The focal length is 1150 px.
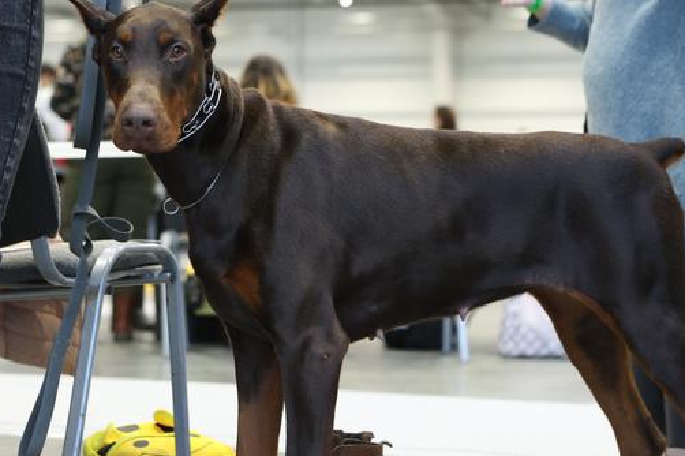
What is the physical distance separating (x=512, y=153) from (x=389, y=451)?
1.56m

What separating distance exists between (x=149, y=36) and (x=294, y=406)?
0.68 meters

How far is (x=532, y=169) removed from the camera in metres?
2.29

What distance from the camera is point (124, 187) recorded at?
22.5 ft

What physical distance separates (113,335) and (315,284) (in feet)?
18.4

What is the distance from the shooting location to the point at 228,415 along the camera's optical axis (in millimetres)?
4232

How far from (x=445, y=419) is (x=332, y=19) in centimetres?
1447

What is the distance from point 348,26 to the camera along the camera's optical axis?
18.1 meters

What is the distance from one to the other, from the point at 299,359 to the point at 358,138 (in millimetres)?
478

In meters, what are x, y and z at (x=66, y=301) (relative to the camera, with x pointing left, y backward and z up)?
(0.68, -2.84, -0.18)

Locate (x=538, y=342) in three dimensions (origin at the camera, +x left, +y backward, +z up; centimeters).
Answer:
(-110, -653, -64)

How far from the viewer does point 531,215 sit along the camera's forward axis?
7.47 feet

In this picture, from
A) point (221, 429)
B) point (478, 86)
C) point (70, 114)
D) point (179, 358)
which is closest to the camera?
point (179, 358)

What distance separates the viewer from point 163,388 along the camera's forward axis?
197 inches

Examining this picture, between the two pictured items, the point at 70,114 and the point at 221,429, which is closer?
the point at 221,429

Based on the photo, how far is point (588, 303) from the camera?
2304mm

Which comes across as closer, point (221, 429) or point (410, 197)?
point (410, 197)

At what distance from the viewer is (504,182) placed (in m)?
2.28

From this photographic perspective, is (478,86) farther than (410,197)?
Yes

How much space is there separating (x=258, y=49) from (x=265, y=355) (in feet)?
53.5

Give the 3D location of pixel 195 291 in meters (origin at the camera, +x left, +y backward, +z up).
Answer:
(0.89, -7.01, -0.39)

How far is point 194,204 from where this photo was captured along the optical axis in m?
2.07

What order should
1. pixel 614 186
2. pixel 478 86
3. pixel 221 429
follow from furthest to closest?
pixel 478 86 > pixel 221 429 > pixel 614 186
